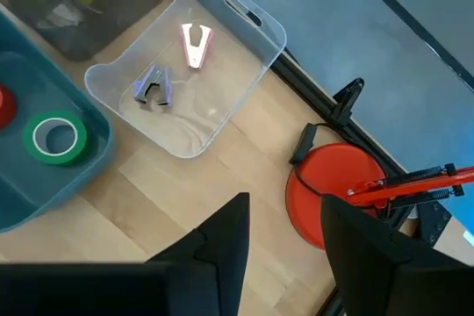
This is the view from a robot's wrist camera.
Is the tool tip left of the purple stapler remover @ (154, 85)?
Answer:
no
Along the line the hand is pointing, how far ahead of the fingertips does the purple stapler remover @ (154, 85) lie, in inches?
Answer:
10.8 in
